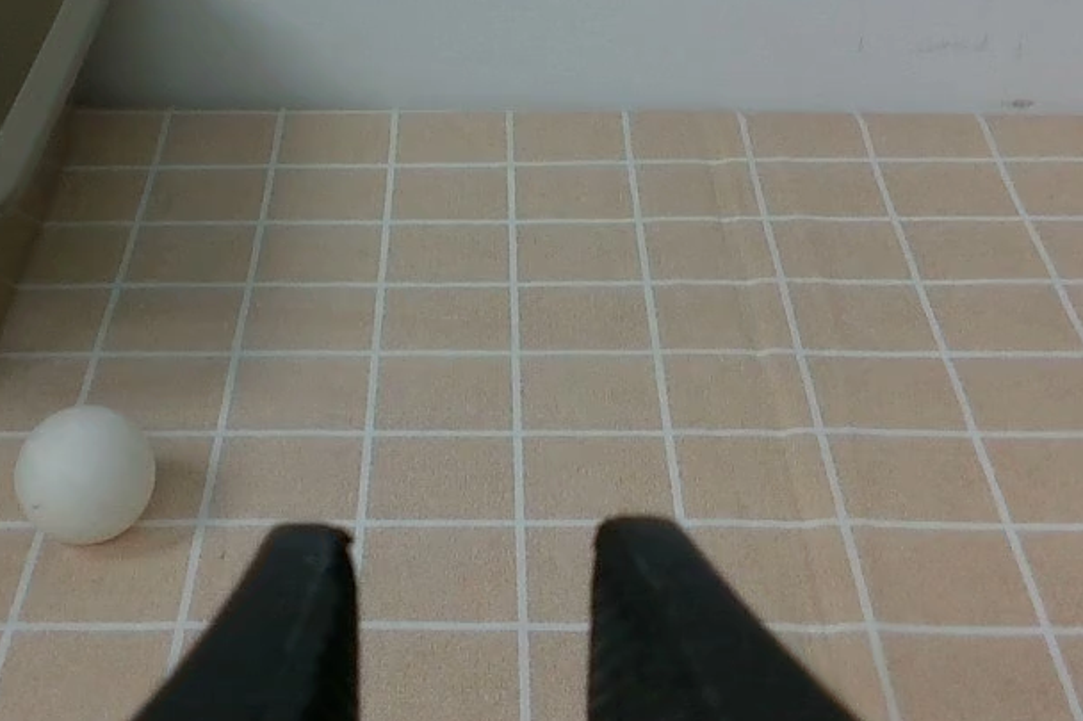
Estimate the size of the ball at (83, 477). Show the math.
Physical size ≈ 4.0 cm
Opposite edges: (53, 537), (116, 413)
Apparent size = sqrt((116 - 53)^2 + (537 - 413)^2) = 139 px
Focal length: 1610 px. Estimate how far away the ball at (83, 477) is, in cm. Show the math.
Depth = focal length * physical size / apparent size = 1610 * 4.0 / 139 = 46.3 cm
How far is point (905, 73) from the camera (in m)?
0.672
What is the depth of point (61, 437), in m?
0.470
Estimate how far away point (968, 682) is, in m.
0.437
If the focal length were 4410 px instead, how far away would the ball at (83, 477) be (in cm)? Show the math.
Depth = focal length * physical size / apparent size = 4410 * 4.0 / 139 = 126.9 cm
